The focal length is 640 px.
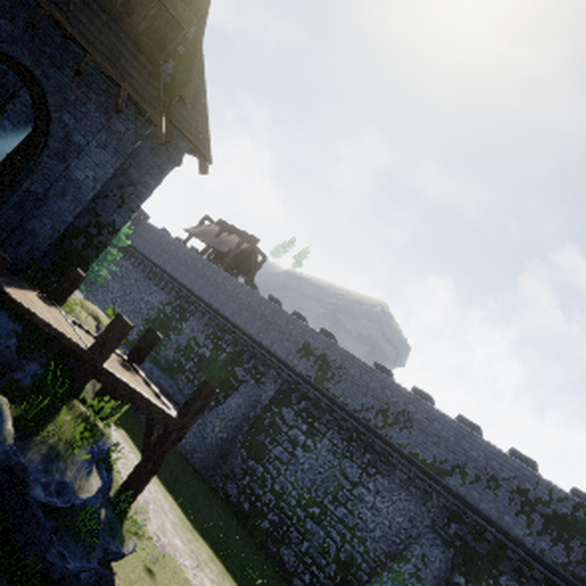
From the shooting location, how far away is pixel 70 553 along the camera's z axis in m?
11.5

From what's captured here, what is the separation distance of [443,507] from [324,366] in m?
9.40

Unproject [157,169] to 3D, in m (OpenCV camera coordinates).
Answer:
(-4.13, -3.72, 18.46)

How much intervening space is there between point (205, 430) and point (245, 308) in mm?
8617

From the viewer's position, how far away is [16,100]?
780 inches

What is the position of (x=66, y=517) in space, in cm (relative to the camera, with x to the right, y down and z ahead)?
(-419, 397, 1189)

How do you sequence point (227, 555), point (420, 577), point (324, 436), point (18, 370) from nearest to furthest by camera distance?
point (18, 370) < point (227, 555) < point (420, 577) < point (324, 436)

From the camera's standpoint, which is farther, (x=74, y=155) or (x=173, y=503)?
(x=173, y=503)

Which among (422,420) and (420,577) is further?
(422,420)

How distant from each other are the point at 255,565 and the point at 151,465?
51.4 ft

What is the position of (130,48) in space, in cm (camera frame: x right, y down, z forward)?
(-372, -556, 1338)

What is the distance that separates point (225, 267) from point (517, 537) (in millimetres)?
30047

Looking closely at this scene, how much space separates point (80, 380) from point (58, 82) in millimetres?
6430

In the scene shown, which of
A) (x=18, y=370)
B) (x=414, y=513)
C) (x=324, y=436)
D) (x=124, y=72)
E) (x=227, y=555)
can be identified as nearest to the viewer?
(x=18, y=370)

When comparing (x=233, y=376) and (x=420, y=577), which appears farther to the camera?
(x=233, y=376)

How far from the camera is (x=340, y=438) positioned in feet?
115

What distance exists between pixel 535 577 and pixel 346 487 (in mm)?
8725

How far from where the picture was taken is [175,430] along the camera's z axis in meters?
15.0

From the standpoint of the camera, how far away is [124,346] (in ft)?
129

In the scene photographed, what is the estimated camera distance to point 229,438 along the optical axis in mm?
38317

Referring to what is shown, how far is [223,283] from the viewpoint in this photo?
45.7m

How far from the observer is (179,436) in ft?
49.5

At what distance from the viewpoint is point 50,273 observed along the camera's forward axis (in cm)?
1757
